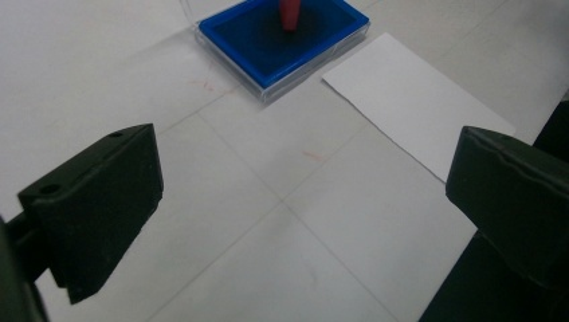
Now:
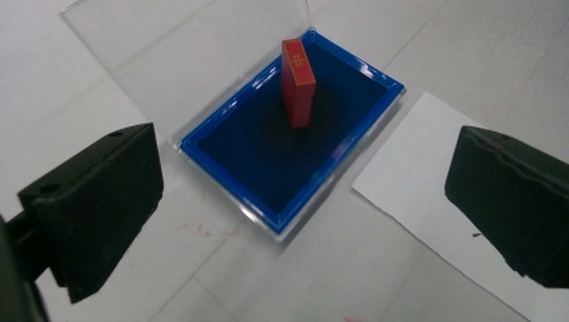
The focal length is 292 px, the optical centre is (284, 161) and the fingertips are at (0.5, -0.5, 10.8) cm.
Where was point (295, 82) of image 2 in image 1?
out of view
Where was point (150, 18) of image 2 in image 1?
out of view
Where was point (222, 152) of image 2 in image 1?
[230, 34]
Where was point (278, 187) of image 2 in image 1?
[268, 61]
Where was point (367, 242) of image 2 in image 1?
[327, 112]
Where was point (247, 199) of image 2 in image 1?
[244, 64]
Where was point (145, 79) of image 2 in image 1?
out of view
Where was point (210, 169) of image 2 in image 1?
[219, 42]
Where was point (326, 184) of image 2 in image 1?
[303, 69]
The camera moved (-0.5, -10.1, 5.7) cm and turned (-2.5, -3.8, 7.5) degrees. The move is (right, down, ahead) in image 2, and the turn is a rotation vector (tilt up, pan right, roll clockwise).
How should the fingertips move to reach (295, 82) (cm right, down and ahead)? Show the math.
In image 1: out of view, so can't triangulate
Depth ≈ 14.6 cm
Right of the camera = (x - centre x) × depth / focal length = (295 - 284) × 14.6 / 292 = 0.5 cm
Down from the camera = (y - centre y) × depth / focal length = (82 - 161) × 14.6 / 292 = -3.9 cm
From the fingertips = (right, down, depth) - fingertips = (0.5, -3.9, 14.6) - (0.5, -0.5, 10.8) = (0.0, -3.4, 3.8) cm
Between the fingers? no
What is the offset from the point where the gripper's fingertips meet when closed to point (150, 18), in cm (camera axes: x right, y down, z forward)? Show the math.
In image 1: out of view, so can't triangulate
Depth ≈ 20.6 cm
Right of the camera = (x - centre x) × depth / focal length = (150 - 284) × 20.6 / 292 = -9.5 cm
Down from the camera = (y - centre y) × depth / focal length = (18 - 161) × 20.6 / 292 = -10.1 cm
From the fingertips = (right, down, depth) - fingertips = (-9.5, -10.1, 20.6) - (0.5, -0.5, 10.8) = (-10.0, -9.6, 9.8) cm
Between the fingers? no
